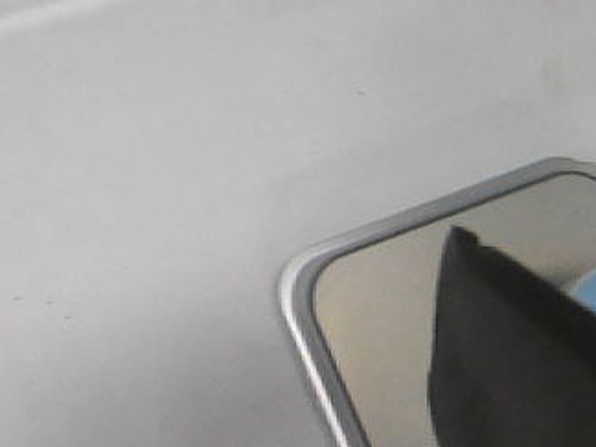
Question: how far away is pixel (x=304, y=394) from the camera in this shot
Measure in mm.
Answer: 373 mm

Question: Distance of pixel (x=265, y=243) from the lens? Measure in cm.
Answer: 38.2 cm

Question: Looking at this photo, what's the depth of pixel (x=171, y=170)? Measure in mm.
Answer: 381 mm

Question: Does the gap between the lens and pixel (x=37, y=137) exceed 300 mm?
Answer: yes

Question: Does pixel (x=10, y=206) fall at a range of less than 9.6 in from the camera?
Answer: no

